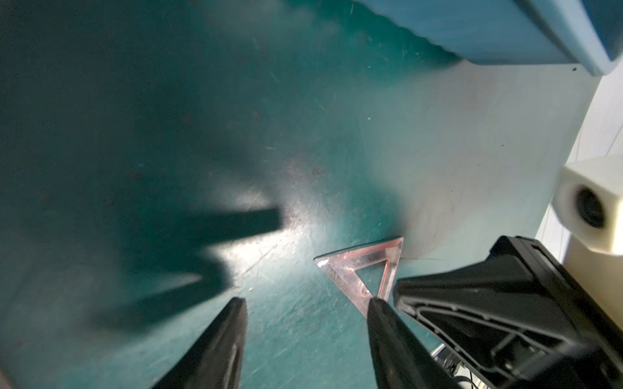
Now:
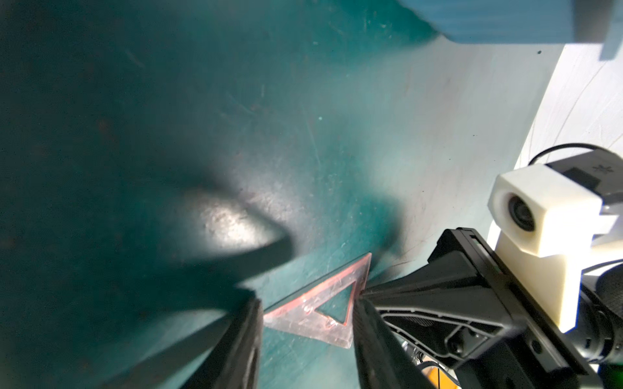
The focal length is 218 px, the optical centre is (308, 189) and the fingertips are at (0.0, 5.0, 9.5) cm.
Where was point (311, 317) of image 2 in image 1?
[351, 277]
